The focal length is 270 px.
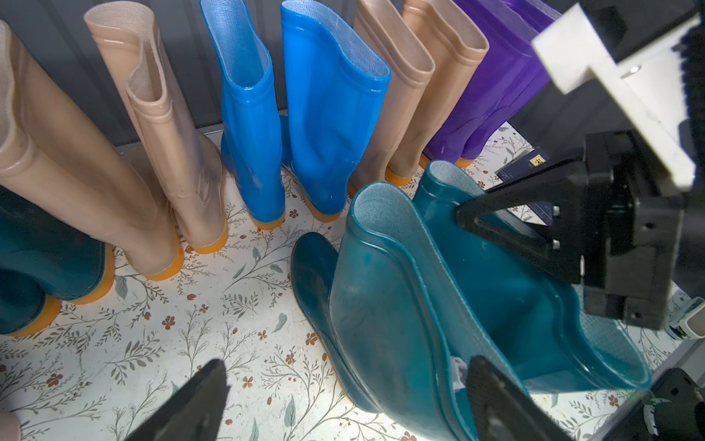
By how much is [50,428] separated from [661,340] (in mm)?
866

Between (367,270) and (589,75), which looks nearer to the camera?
(589,75)

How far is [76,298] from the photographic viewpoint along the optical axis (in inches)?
13.32

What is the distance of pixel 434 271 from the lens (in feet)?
0.551

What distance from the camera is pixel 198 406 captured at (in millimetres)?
77

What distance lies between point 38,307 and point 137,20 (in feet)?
1.114

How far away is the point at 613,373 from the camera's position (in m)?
0.161

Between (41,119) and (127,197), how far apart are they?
109 millimetres

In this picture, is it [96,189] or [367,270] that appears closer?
[367,270]

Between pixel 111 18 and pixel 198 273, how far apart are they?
300 mm

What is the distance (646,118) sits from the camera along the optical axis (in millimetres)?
121

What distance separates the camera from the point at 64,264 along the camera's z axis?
303 mm

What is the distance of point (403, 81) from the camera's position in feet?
0.966

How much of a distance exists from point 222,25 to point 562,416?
0.617 metres

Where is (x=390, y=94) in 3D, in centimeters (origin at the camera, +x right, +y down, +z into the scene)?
(4.4, -13.8, 31.9)

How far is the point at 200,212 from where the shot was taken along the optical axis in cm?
34.4

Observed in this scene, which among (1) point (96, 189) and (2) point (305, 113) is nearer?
(1) point (96, 189)

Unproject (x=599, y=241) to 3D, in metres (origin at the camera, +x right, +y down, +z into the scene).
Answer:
(0.132, 0.010, 0.150)

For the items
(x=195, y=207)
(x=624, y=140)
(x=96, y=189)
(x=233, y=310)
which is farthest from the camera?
(x=233, y=310)

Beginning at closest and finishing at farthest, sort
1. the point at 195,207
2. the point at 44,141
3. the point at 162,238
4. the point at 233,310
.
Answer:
the point at 44,141 < the point at 195,207 < the point at 162,238 < the point at 233,310

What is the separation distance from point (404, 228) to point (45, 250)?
0.372m

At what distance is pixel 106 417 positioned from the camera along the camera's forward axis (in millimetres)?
309

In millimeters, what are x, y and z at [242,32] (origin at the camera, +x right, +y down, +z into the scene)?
(-112, -178, 269)
